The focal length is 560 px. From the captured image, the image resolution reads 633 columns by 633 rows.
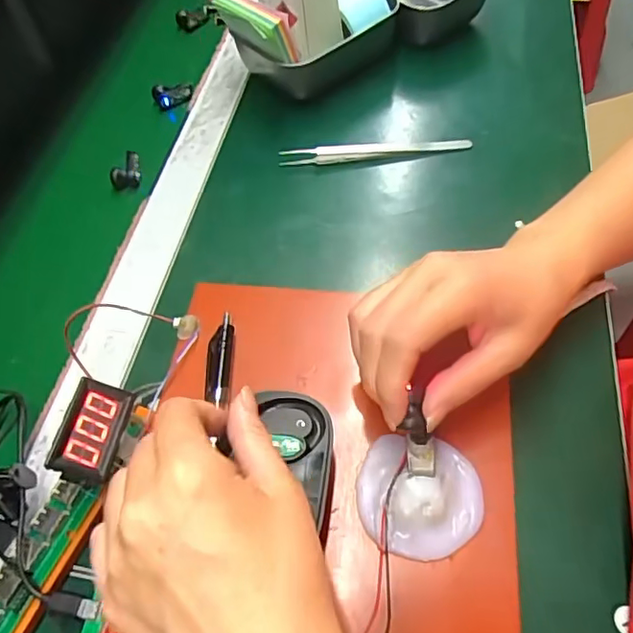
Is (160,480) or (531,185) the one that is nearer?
(160,480)

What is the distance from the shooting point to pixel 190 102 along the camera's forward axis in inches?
20.33

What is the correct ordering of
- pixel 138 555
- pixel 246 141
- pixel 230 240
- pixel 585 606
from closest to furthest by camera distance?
pixel 138 555 < pixel 585 606 < pixel 230 240 < pixel 246 141

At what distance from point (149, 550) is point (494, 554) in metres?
0.179

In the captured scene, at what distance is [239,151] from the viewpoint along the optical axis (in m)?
0.466

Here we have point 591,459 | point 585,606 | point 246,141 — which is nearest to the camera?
point 585,606

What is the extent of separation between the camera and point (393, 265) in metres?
0.392

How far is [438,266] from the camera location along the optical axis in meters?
0.279

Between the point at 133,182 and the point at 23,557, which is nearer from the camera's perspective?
the point at 23,557

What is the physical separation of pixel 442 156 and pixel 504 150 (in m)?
0.050

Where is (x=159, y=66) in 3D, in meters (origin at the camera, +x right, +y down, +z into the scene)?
(-0.165, -0.262, 0.588)

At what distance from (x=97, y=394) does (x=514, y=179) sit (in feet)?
1.112

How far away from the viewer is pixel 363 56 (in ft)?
1.593

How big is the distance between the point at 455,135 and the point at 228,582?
0.381 m

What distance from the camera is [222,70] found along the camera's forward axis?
0.531 meters

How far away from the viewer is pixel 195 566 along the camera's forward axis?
194mm

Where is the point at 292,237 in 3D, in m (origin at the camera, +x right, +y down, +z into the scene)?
(-0.018, -0.059, 0.418)

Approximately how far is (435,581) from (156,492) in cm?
15.9

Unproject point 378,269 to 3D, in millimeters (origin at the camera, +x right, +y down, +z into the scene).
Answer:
(43, -33, 392)

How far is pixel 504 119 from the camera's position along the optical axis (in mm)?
460

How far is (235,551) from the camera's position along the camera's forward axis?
0.640ft

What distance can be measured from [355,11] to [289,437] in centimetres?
37.2
